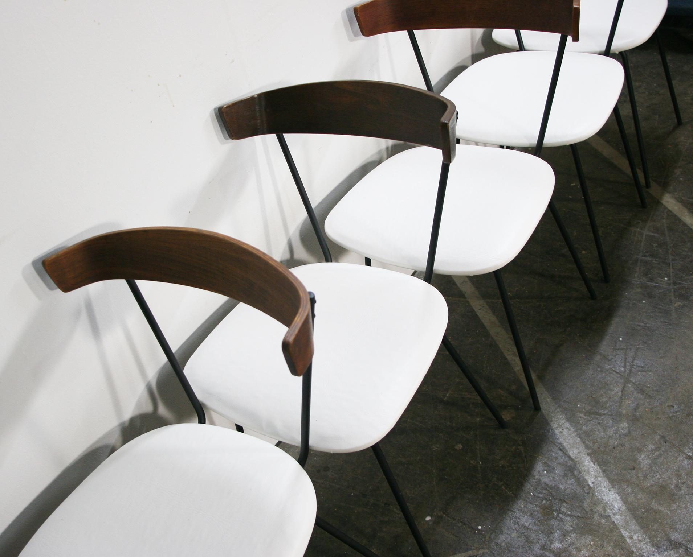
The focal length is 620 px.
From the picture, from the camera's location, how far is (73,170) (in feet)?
3.05

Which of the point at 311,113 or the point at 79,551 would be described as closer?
the point at 79,551

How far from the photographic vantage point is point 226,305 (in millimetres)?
1306

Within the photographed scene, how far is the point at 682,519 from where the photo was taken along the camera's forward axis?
50.4 inches

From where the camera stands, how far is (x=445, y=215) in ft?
4.33

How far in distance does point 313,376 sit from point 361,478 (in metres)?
0.53

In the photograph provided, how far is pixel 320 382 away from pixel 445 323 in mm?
261

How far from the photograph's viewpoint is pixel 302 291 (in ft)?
2.48

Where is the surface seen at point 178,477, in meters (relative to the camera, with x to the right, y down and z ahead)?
(-0.26, 0.31, 0.95)

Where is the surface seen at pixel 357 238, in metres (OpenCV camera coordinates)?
(0.02, -0.09, 1.33)

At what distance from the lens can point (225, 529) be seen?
2.85 feet

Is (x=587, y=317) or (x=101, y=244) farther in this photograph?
(x=587, y=317)

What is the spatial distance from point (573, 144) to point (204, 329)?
1.03 meters

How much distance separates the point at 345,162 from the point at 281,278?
83 cm

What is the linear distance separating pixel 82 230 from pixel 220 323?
33 cm

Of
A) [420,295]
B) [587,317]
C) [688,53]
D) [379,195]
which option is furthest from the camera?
[688,53]

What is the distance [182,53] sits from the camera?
3.41ft

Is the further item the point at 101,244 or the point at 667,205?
the point at 667,205

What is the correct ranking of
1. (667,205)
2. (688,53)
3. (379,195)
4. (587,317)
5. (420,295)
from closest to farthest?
(420,295)
(379,195)
(587,317)
(667,205)
(688,53)

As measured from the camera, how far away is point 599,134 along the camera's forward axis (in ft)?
8.07

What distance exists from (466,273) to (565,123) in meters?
0.57

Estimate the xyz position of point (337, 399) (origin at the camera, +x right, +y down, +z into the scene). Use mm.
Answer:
(-16, 199, 1012)

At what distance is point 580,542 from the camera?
1.27 metres
